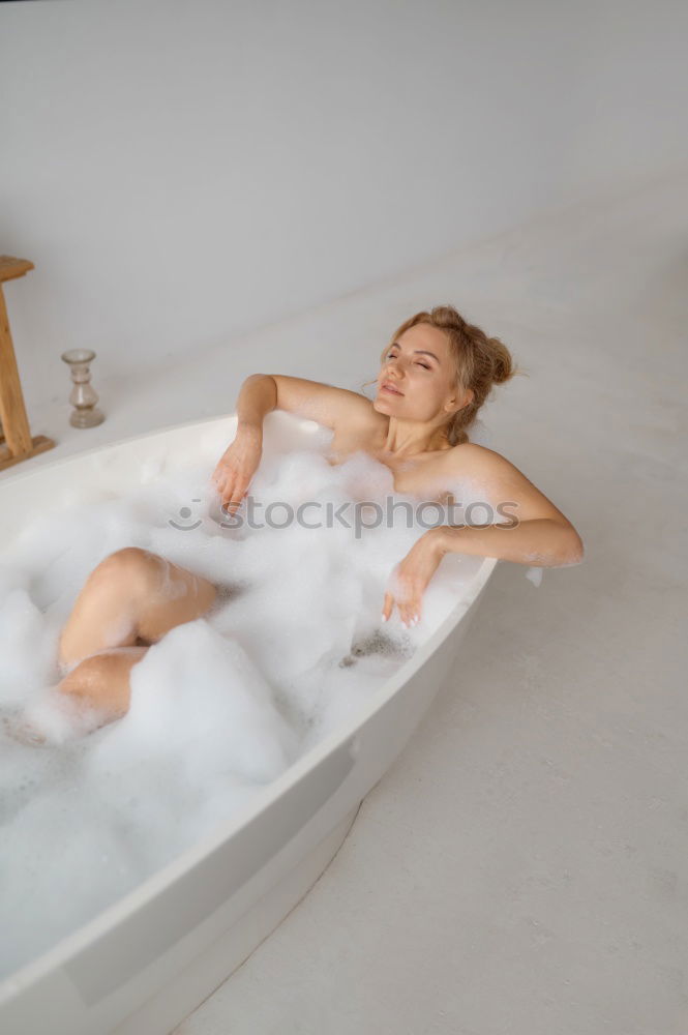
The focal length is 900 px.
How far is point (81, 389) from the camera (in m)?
2.512
